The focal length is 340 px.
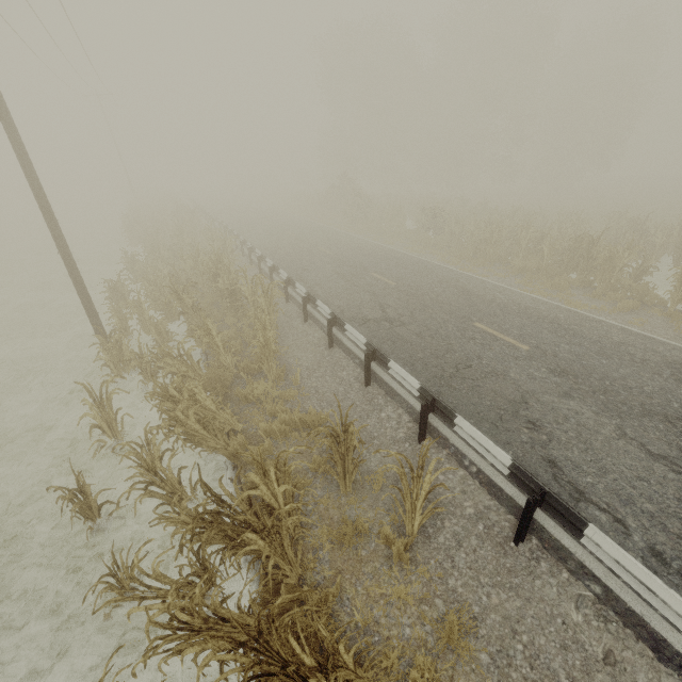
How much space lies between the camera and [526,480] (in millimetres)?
4449

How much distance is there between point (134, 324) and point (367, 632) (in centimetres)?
1279

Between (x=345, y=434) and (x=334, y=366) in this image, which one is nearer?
(x=345, y=434)

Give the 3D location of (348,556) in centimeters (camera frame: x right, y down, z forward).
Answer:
(11, 285, 450)

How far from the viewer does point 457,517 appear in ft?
16.2

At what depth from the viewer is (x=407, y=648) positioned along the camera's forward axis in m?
3.60

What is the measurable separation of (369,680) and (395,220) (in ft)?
76.8

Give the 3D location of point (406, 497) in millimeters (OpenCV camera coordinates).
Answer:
(838, 1996, 4359)

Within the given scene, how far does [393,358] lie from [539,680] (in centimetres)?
594

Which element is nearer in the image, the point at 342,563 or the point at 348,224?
the point at 342,563

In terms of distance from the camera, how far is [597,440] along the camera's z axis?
579 cm

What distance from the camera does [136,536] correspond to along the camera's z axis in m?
5.69

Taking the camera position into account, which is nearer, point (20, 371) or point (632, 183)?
point (20, 371)

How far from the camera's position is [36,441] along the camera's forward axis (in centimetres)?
774

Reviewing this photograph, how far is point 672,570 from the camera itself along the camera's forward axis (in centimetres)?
402

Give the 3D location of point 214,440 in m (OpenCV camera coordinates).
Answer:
(-2.32, 1.83, 6.25)

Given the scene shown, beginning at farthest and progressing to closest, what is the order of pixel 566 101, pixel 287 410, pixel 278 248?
pixel 566 101 → pixel 278 248 → pixel 287 410

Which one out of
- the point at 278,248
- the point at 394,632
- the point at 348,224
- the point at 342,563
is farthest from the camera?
the point at 348,224

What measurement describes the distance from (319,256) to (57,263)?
17.8 meters
